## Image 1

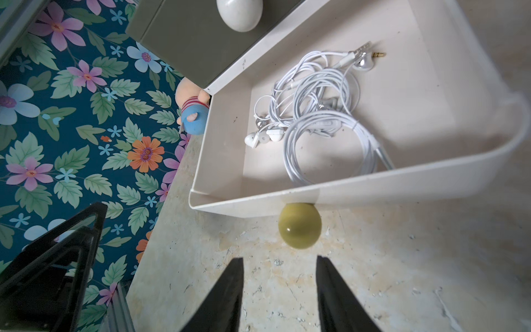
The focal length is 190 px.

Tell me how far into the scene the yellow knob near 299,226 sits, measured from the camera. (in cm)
11.2

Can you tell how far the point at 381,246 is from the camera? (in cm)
17.3

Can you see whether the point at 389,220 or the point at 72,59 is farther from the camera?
point at 72,59

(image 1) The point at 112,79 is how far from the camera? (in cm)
52.7

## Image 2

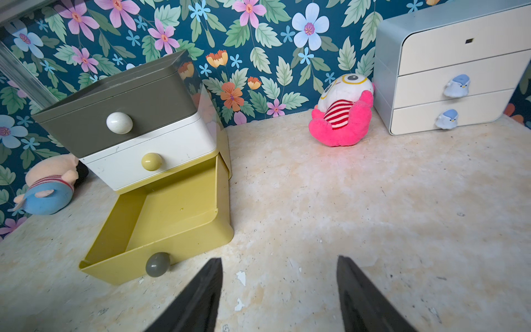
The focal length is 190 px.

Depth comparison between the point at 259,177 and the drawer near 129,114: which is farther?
point at 259,177

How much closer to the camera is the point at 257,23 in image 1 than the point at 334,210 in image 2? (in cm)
15.7

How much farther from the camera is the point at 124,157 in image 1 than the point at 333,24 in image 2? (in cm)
11.9

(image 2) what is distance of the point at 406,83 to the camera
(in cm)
30.5

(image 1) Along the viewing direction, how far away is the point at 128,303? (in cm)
46.4

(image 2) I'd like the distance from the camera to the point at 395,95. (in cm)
32.0

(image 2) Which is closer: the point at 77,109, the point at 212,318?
point at 212,318

